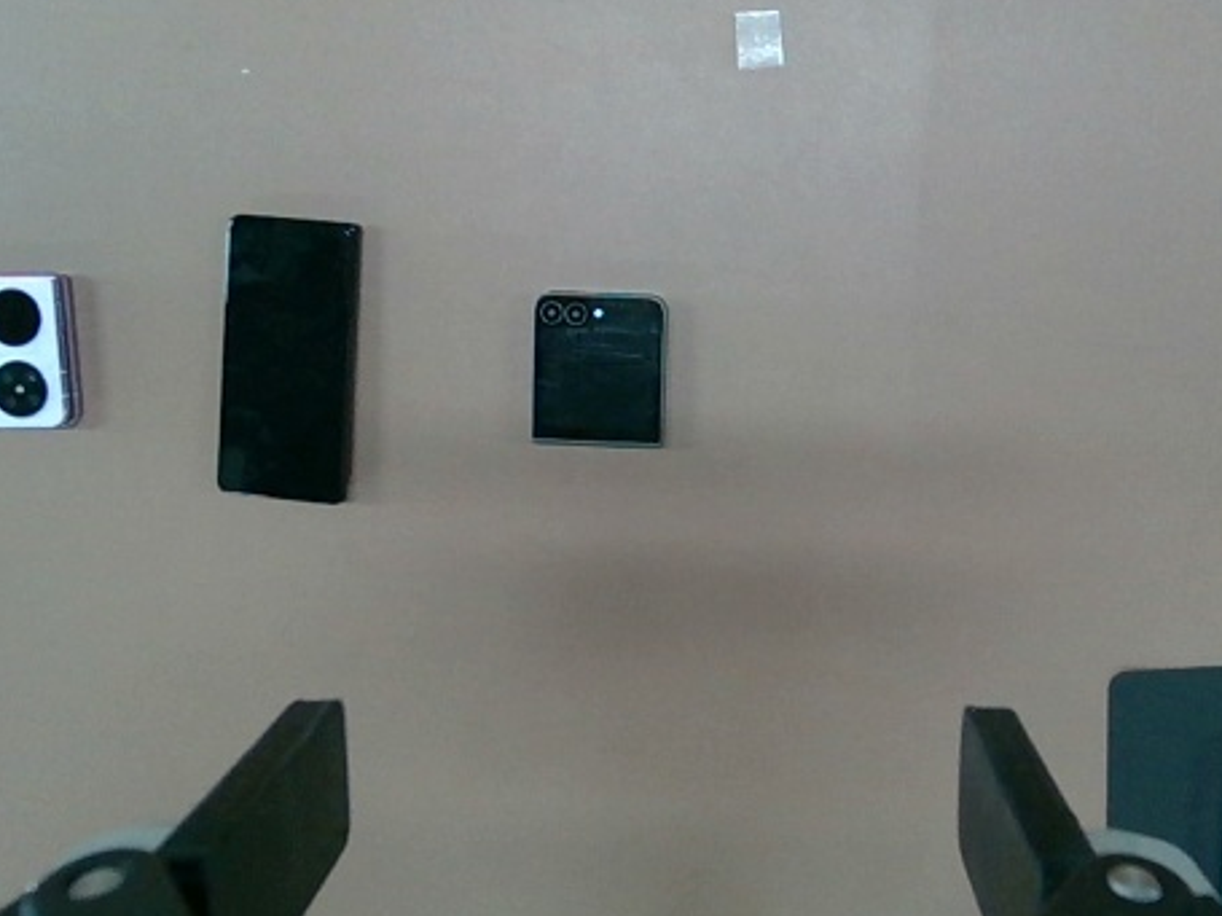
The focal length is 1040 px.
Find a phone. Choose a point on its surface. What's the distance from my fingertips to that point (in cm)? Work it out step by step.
Where the fingertips would meet: at (657, 730), depth ≈ 16.4 cm
Phone: at (294, 269), depth ≈ 56.8 cm
Forward = object depth - fingertip depth = 56.8 - 16.4 = 40.4 cm
Right of the fingertips ≈ -22.4 cm
Down from the fingertips ≈ -9.9 cm
Total distance = √(forward² + right² + down²) = √(40.4² + (-22.4)² + (-9.9)²) = 47.2 cm
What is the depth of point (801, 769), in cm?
60.0
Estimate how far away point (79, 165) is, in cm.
57.1
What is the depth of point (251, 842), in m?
0.120
